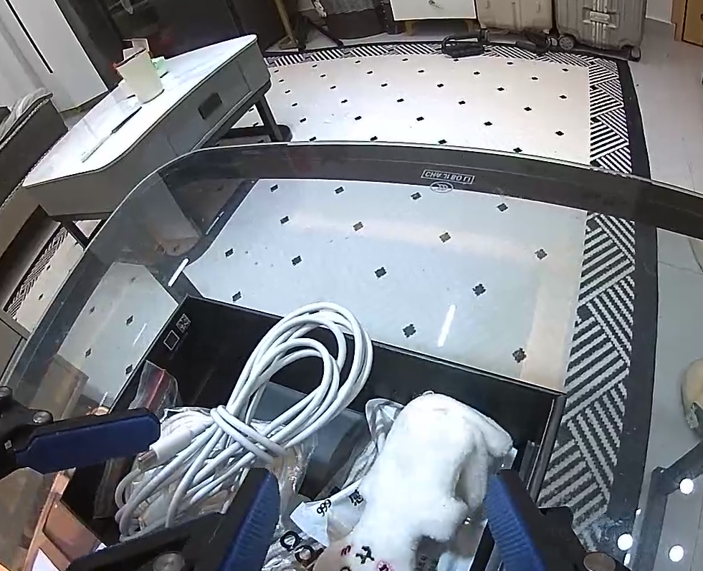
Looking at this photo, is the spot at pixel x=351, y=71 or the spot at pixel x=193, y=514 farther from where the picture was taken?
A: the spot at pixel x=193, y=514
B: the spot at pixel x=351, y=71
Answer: B
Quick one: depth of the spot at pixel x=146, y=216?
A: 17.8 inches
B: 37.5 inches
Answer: A
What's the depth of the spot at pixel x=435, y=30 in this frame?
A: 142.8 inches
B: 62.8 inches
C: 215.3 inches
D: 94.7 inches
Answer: B
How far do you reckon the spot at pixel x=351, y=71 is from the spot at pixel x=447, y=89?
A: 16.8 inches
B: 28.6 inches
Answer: A
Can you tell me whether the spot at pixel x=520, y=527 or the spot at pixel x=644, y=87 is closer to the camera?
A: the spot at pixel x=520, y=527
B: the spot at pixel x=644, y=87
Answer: A
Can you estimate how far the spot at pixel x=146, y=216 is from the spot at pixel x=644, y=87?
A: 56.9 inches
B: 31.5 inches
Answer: A
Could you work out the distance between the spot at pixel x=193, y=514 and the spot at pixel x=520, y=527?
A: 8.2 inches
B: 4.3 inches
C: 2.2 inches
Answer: B
